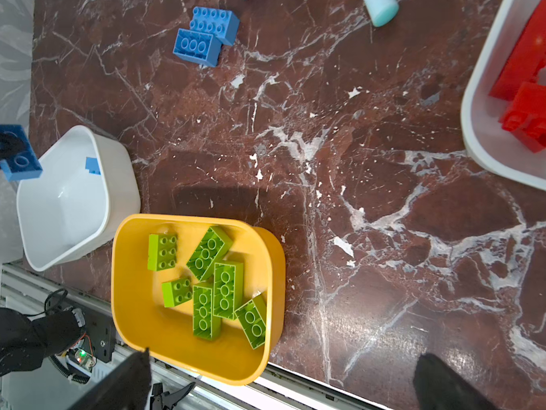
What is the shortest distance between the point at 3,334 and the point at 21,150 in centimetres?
25.6

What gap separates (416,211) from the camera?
0.267 meters

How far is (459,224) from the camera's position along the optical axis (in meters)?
0.251

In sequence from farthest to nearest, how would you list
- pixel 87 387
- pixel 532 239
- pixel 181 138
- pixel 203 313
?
pixel 87 387 → pixel 181 138 → pixel 203 313 → pixel 532 239

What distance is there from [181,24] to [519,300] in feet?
1.687

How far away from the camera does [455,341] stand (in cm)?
25.0

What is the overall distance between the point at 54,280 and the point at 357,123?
2.106 ft

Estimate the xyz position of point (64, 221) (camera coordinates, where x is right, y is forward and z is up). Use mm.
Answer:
(-404, 534, -31)

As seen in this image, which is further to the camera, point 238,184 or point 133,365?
point 238,184

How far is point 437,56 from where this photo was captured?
26.2 centimetres

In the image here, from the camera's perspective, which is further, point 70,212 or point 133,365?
point 70,212

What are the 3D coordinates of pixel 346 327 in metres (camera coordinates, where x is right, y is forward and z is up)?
(0.081, 0.295, -0.128)

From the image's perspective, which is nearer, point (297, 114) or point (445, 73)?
point (445, 73)

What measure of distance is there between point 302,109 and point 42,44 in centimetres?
62.1

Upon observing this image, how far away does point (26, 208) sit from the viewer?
497 millimetres

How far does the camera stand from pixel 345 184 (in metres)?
0.299

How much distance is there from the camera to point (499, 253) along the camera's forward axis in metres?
0.237

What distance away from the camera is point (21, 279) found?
61.6 cm

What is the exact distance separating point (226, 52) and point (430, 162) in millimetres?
290

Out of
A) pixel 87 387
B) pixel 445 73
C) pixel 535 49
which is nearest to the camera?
pixel 535 49

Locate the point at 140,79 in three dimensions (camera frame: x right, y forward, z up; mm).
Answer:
(-215, 449, 191)

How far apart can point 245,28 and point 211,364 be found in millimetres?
393

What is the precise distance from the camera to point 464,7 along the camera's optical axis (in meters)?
0.253
